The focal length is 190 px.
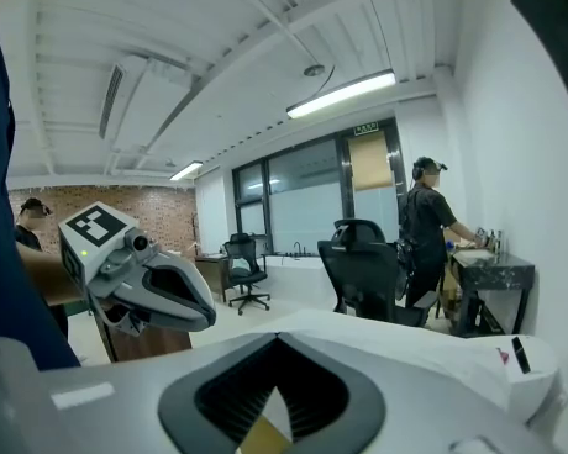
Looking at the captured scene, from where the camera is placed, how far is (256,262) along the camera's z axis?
2.935m

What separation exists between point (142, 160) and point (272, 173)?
261.8cm

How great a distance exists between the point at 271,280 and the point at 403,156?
101.77 inches

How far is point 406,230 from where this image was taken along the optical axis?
138.0cm

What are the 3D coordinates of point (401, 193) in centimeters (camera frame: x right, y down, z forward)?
(169.0, -50.8, 243.3)

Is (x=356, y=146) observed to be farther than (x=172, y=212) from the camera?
No

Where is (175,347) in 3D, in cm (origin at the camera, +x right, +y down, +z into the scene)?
(-52.1, 57.3, 71.2)

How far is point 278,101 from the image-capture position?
7.911 ft

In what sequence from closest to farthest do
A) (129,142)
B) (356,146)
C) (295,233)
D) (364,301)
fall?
(364,301) < (129,142) < (356,146) < (295,233)

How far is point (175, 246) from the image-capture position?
4281 millimetres

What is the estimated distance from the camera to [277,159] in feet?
12.170

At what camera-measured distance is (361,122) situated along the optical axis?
2.596 m

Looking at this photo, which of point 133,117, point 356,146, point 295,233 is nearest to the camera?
point 133,117

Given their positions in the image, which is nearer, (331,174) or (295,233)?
(331,174)

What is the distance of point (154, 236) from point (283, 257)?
10.202ft

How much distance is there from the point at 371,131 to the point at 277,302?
285.2 cm

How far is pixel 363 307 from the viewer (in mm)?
895

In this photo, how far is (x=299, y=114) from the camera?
200.3 cm

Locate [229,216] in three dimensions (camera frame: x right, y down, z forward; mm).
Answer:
(-1264, -253, 4195)

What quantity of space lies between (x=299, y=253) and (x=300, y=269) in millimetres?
898

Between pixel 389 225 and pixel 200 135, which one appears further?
pixel 200 135

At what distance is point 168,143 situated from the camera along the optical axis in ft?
9.635

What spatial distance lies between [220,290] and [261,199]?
2.044 meters
